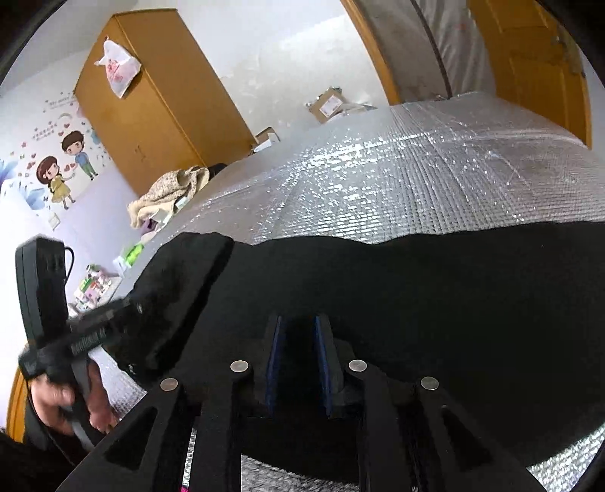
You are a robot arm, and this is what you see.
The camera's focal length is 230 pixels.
[request] How far is pixel [117, 214] away from pixel [388, 170], in inches?
[reply] The distance separating pixel [117, 214] and pixel [388, 170] is roughly 71.4 inches.
[request] Can you tell me whether pixel [388, 170] or pixel [490, 209] is closer to the camera?
[reply] Weighing pixel [388, 170] against pixel [490, 209] for camera distance, the nearer is pixel [490, 209].
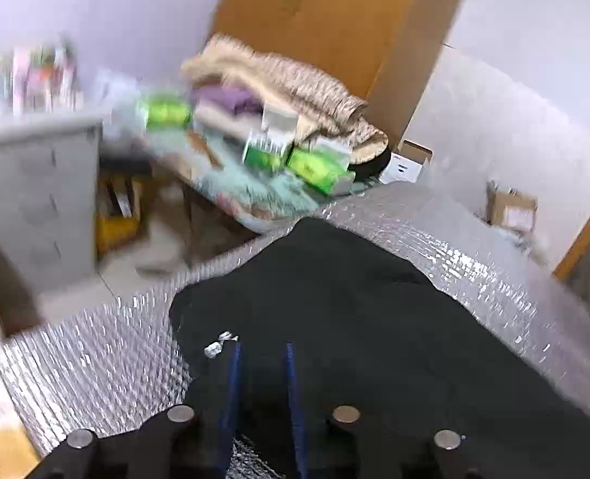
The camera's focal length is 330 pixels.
[request] How far is pixel [6, 243] away from pixel [136, 76], in inches?
[reply] The distance separating pixel [6, 243] and pixel [136, 76] is roughly 33.4 inches.
[request] Can you tell me whether pixel [143, 33] or pixel [339, 413] is closer to the camera?
[reply] Weighing pixel [143, 33] against pixel [339, 413] for camera distance, the nearer is pixel [339, 413].
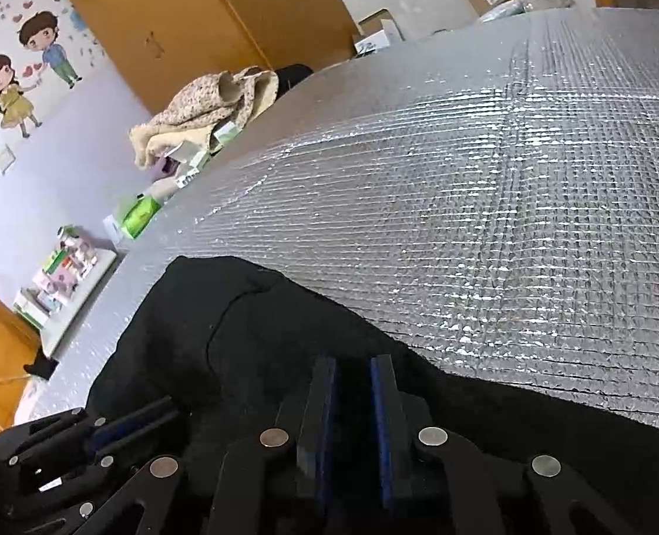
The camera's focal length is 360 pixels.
[request] How far is pixel [186, 372] away from pixel [58, 278], in inches?
[reply] The distance separating pixel [186, 372] and pixel [58, 278] is roughly 50.3 inches.
[request] Can you tell me whether pixel [618, 69] or pixel [191, 518] is closer to the camera?
[reply] Weighing pixel [618, 69] against pixel [191, 518] for camera distance, the nearer is pixel [191, 518].
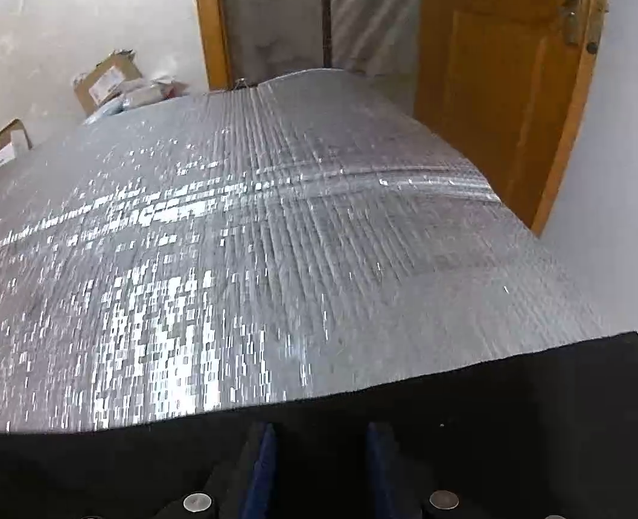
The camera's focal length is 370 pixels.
[request] How far is pixel [181, 315] away from pixel [335, 99], in inches?
[reply] The distance separating pixel [181, 315] and pixel [335, 99] is roughly 12.3 inches.
[request] Can you tell me whether pixel [181, 315] or pixel [535, 472] is closer to the camera?
[reply] Weighing pixel [181, 315] against pixel [535, 472] for camera distance, the nearer is pixel [535, 472].
